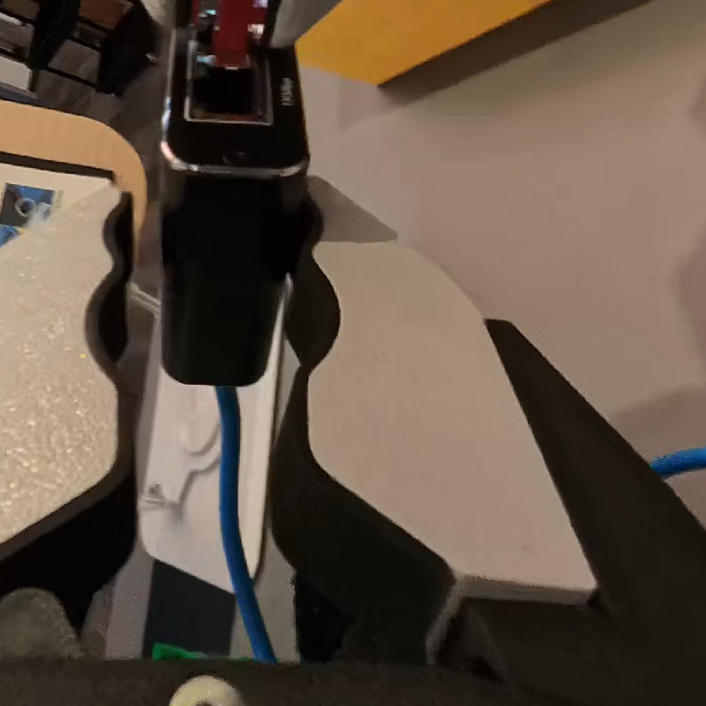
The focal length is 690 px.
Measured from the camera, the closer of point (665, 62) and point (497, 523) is point (497, 523).
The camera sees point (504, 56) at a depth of 15.1 in.
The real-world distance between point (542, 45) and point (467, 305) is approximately 12.6 in.
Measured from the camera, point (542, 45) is 14.4 in away.
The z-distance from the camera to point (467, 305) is 4.0 in.
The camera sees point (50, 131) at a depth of 15.5 in.
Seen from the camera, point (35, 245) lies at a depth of 3.8 in.
